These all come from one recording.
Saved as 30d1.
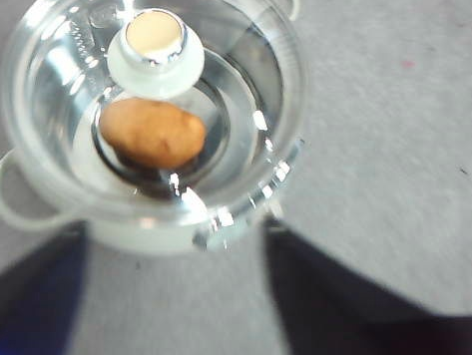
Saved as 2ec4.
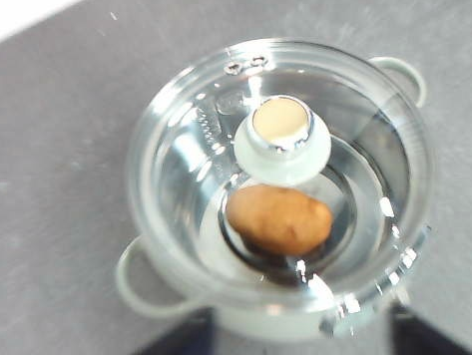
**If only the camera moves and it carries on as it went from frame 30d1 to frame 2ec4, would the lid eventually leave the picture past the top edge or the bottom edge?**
the bottom edge

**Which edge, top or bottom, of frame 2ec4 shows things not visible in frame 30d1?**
top

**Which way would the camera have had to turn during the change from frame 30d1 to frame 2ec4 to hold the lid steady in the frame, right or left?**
right

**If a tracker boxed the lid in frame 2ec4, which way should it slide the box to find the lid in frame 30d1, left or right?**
left

